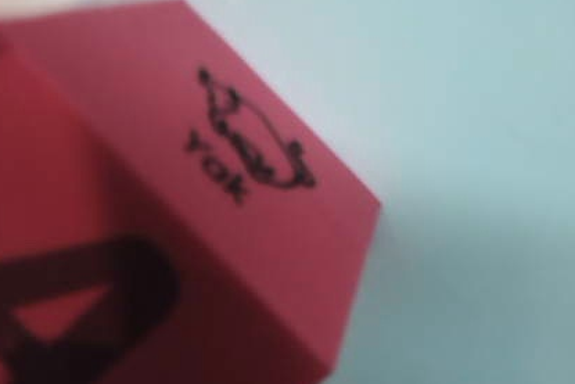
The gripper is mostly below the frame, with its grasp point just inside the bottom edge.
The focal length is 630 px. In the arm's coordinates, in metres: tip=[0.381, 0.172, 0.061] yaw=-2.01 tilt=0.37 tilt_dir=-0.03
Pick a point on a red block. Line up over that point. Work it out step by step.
Red block: pixel (103, 154)
Going straight down, the gripper lands at: (319, 302)
Gap right in the picture ≈ -0.012 m
Gap up in the picture ≈ 0.041 m
Picture right, in the arm's axes = (cos(yaw), sin(yaw)) = (cos(-2.01), sin(-2.01)) = (-0.425, -0.905)
Picture up, in the arm's axes = (-sin(yaw), cos(yaw)) = (0.905, -0.425)
Move = gap right × picture right + gap up × picture up = -0.012 × (-0.425, -0.905) + 0.041 × (0.905, -0.425) = (0.042, -0.007) m
Target = tip + move = (0.381, 0.172) + (0.042, -0.007) = (0.423, 0.165) m
Length of the move = √(0.042² + (-0.007)²) = 0.043 m
Lined up before the move (within 0.02 m)? 0.043 ≥ 0.02, so no
